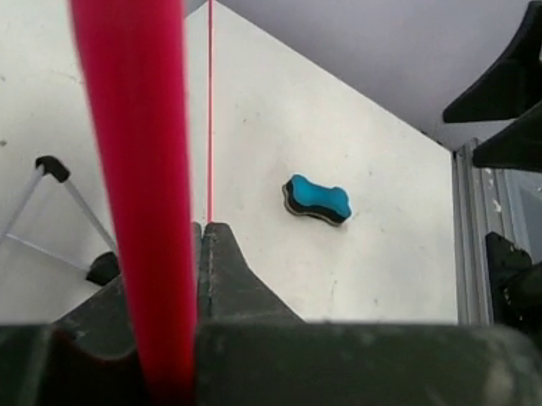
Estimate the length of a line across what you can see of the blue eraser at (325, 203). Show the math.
Actual size: about 7.9 cm
Opposite edges: (282, 189), (351, 212)
Size in pixels = sqrt((351 - 282)^2 + (212 - 189)^2) = 73 px
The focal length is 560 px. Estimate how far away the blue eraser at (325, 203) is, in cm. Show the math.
Distance = focal length * actual size / size in pixels = 560 * 7.9 / 73 = 60.6 cm
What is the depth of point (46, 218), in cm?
44.0
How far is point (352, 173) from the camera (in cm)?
66.7
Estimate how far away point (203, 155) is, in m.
0.566
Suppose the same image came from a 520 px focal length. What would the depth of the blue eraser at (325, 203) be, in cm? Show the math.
Distance = focal length * actual size / size in pixels = 520 * 7.9 / 73 = 56.3 cm
